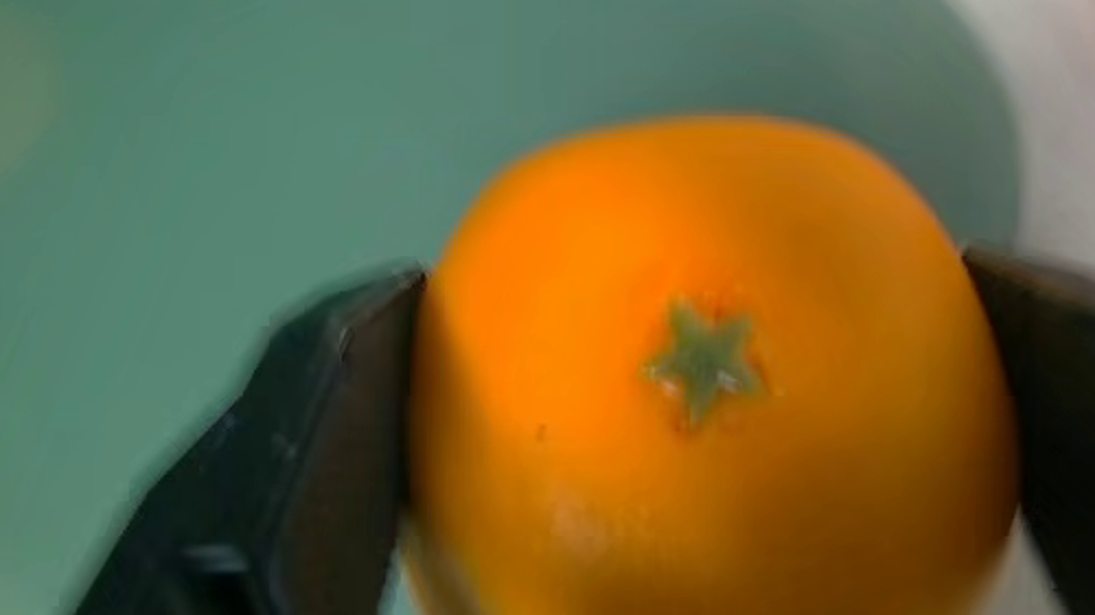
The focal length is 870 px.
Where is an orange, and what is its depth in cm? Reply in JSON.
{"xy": [715, 473], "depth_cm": 7.2}
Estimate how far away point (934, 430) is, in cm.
7.7
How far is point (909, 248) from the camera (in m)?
0.085
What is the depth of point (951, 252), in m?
0.090
